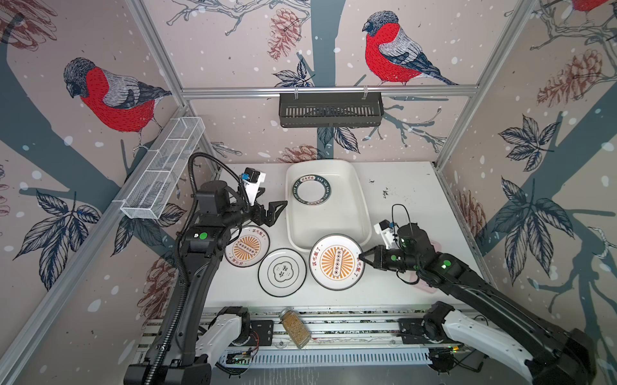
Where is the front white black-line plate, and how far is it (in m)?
(282, 272), 0.871 m
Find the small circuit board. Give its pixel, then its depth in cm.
(233, 358), 71.9 cm
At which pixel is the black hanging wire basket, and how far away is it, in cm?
(365, 108), 96.1 cm
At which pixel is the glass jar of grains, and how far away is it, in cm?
(300, 335), 70.1 cm
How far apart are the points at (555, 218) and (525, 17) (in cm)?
63.3
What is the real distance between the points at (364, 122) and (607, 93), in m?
0.611
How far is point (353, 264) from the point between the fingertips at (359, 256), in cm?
3.0
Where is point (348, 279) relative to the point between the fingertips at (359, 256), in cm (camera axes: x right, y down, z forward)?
-4.0, 6.2, -2.5
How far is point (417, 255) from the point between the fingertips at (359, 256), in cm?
21.3
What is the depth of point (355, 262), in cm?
74.5
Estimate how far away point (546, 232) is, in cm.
67.5
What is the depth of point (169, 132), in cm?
85.2
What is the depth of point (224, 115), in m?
1.058
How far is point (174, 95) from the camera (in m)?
0.929
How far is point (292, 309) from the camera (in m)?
0.817
